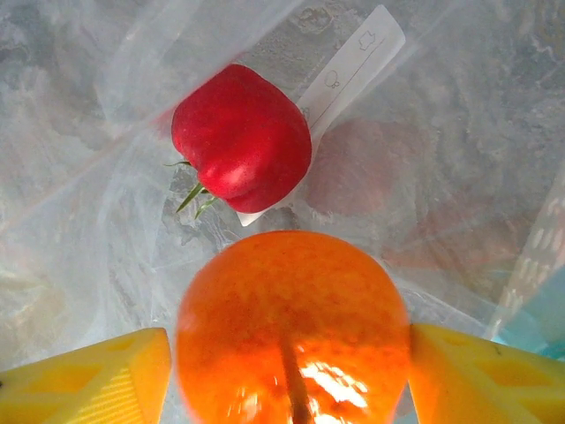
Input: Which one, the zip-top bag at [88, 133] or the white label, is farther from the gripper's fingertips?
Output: the zip-top bag
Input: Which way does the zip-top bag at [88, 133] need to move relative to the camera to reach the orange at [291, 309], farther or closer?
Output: closer
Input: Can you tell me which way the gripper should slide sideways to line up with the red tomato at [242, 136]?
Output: left
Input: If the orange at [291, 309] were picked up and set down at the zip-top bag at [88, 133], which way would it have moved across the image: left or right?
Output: left
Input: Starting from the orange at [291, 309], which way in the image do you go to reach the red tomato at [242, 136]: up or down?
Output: up
